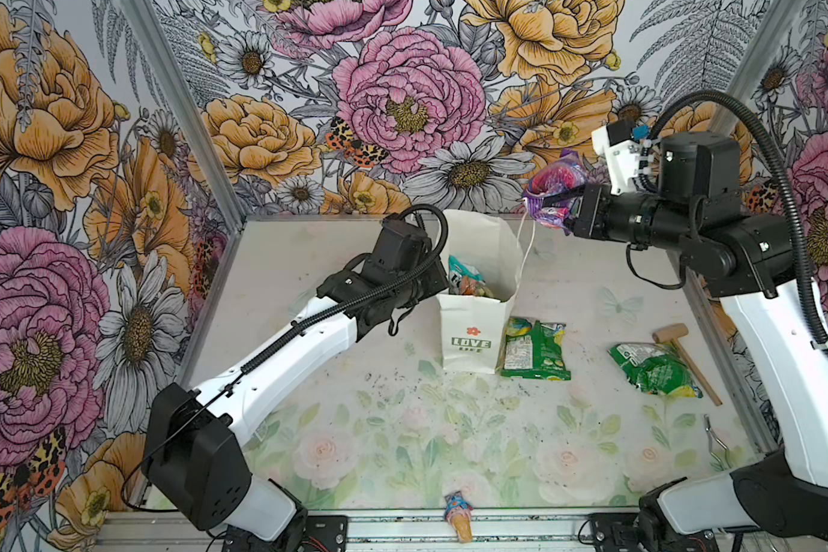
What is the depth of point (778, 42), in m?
0.886
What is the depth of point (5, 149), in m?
0.597
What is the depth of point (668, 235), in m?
0.491
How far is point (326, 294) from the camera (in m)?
0.558
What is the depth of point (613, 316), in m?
1.045
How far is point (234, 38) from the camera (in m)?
0.907
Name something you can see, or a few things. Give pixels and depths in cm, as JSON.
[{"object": "ice cream cone toy", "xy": [458, 510], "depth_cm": 75.7}]
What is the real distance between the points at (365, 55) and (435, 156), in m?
0.291
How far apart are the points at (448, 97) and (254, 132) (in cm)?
46.3
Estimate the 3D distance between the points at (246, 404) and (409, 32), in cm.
76.3
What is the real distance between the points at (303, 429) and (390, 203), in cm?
61.8
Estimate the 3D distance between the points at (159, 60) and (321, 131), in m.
0.339
